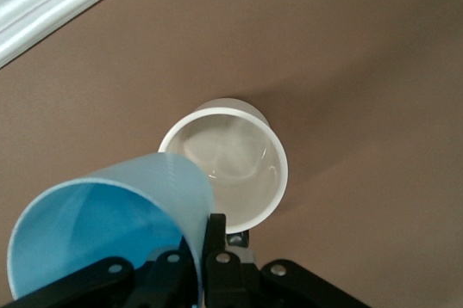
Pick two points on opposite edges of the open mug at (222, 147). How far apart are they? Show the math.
True size ≈ 9.0 cm
Edges: (193, 112), (274, 209)
Apparent size = √((274 − 193)² + (209 − 112)²) = 126 px
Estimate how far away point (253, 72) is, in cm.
30.6
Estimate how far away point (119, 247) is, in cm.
17.6
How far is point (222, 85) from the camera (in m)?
0.31
